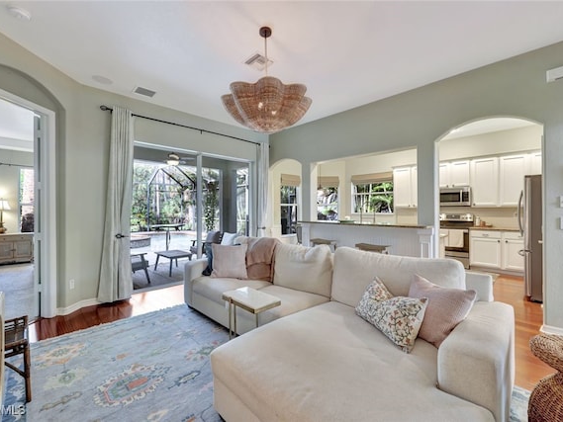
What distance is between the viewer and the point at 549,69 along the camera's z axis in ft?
9.25

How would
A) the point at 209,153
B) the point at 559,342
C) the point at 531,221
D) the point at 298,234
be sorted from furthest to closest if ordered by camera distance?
the point at 298,234, the point at 209,153, the point at 531,221, the point at 559,342

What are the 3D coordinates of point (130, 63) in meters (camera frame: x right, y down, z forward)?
(-1.71, -1.66, 2.93)

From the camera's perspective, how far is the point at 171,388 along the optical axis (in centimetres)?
189

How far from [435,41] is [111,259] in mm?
4614

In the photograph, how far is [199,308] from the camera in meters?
3.11

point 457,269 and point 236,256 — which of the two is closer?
point 457,269

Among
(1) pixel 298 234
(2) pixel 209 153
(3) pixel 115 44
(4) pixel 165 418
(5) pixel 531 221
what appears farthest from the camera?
(1) pixel 298 234

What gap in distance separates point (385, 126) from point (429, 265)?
275 cm

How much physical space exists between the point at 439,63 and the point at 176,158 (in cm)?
400

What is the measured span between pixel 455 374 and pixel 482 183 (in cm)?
557

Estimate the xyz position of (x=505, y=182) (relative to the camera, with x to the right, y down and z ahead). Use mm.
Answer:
(4336, -560, 5289)

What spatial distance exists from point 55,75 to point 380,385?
4286mm

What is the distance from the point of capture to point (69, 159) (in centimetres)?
324

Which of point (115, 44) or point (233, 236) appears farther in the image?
point (233, 236)

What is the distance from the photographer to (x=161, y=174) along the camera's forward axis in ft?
14.9

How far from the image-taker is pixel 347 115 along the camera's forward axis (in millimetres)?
4590

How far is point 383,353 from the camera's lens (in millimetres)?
1552

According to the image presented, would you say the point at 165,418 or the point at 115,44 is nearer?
the point at 165,418

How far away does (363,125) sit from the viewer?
173 inches

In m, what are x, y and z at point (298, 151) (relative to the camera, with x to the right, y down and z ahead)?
(0.33, -1.21, 5.38)

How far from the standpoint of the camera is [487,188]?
216 inches

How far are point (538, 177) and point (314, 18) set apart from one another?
3.65 m
